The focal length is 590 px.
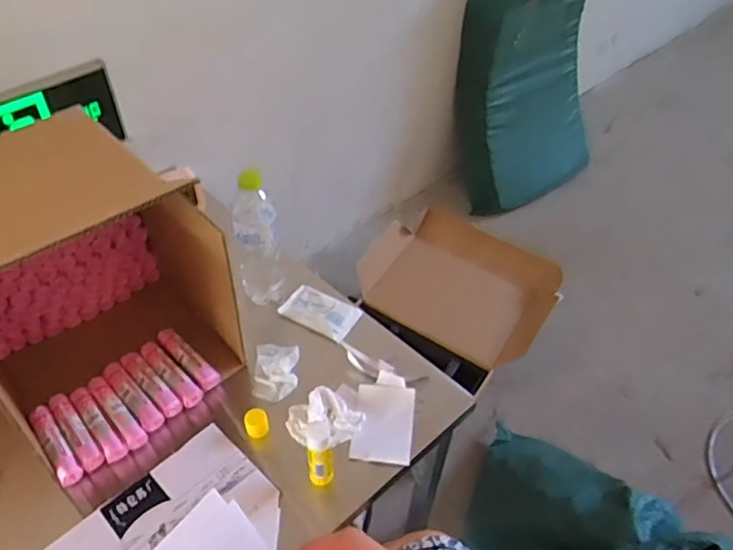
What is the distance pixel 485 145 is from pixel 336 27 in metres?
0.60

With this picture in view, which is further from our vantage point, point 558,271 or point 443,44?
point 443,44

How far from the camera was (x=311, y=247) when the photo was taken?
1.91m

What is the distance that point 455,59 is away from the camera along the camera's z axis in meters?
1.89

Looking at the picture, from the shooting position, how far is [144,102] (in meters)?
1.41

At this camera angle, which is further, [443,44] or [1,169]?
[443,44]

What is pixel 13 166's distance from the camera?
77.8cm

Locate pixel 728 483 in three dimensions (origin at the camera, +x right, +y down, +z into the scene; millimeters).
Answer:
(790, 461, 1332)

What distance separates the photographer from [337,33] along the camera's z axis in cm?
180.8

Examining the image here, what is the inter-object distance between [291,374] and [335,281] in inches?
45.16

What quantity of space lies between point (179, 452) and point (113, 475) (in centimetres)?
9.9

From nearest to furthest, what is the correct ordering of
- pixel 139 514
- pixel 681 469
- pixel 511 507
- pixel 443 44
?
pixel 139 514
pixel 511 507
pixel 681 469
pixel 443 44

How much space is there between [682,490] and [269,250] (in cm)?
116.7

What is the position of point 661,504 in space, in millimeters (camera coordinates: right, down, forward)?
(428, 336, 873)

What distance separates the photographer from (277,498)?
2.388 ft

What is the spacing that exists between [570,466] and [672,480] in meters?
0.50

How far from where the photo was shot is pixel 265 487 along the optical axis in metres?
0.73

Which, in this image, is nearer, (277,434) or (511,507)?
(277,434)

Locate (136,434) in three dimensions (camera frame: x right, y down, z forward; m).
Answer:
(-0.310, 0.216, 0.763)

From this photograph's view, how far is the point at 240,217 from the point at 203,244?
0.488 feet

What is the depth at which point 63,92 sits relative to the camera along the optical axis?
101.1 cm

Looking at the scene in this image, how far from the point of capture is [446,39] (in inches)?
73.66

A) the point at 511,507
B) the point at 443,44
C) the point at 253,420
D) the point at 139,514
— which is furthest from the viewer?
the point at 443,44
